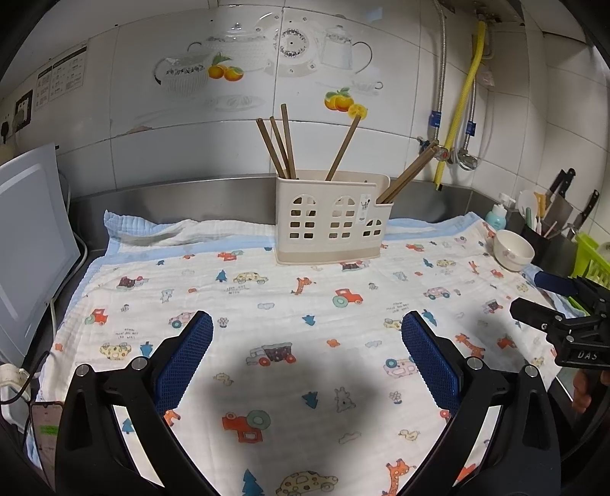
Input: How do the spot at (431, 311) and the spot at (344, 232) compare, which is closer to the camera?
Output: spot at (431, 311)
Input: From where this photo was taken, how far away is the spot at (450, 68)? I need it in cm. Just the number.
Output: 40.2
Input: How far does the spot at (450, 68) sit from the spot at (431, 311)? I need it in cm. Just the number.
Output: 61.4
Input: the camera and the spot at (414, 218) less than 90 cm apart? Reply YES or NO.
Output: YES.
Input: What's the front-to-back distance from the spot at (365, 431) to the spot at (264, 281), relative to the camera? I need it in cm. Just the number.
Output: 17.7
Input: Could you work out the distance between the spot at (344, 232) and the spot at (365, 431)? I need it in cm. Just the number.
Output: 28.7
